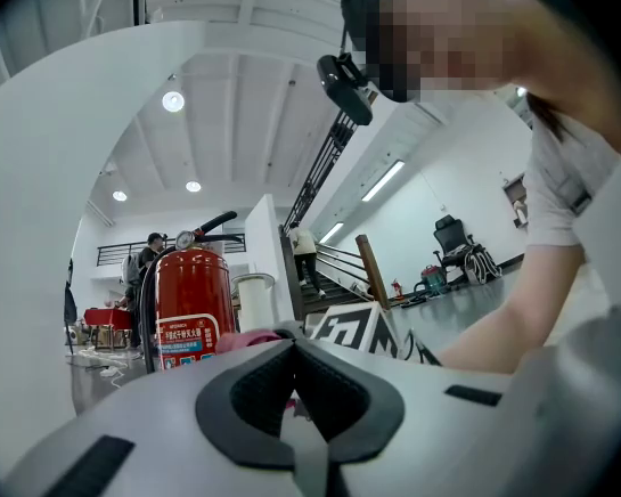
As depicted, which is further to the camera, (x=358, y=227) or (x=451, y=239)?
(x=358, y=227)

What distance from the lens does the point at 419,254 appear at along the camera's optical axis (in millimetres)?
3093

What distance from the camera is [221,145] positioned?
509.0 centimetres

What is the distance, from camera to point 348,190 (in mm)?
3560

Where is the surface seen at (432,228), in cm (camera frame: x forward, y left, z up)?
(281.4, -221.8, 38.7)

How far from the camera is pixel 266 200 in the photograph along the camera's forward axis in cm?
241.7

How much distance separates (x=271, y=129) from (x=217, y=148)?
6.727 ft

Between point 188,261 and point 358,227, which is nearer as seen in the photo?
point 188,261

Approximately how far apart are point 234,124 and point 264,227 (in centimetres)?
464.7

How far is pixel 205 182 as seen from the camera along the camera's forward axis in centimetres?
630.3

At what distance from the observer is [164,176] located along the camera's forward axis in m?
4.98

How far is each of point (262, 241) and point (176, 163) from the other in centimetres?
547.5

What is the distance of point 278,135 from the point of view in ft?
17.68

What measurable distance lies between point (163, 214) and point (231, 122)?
432.5 cm

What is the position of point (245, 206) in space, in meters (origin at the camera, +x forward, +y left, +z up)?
(6.862, 2.714, 1.794)

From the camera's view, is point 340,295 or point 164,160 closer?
point 340,295

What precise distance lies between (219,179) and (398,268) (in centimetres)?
719.5

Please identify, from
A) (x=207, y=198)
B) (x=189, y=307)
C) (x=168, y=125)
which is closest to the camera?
(x=189, y=307)

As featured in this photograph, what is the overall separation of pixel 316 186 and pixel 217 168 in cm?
428.1

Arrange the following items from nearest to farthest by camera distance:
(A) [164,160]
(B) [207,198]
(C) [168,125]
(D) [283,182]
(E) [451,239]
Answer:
(E) [451,239] < (C) [168,125] < (A) [164,160] < (B) [207,198] < (D) [283,182]

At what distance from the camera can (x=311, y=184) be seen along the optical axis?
4711 millimetres

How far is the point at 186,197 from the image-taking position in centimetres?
594.2

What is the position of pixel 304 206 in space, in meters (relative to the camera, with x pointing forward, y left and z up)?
(5.195, 0.165, 1.278)
